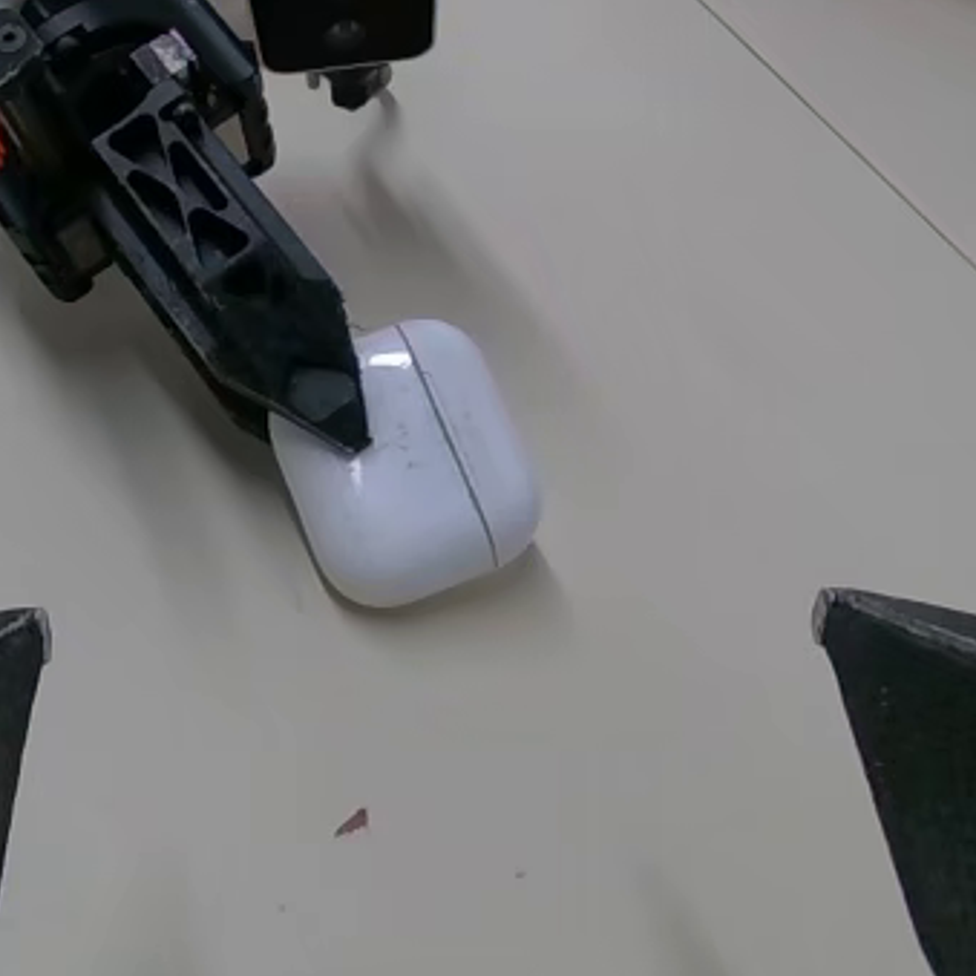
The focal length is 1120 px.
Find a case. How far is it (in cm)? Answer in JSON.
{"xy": [421, 502], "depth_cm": 21.4}
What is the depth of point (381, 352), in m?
0.227
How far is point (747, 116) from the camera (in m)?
0.364
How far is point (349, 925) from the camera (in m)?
0.181
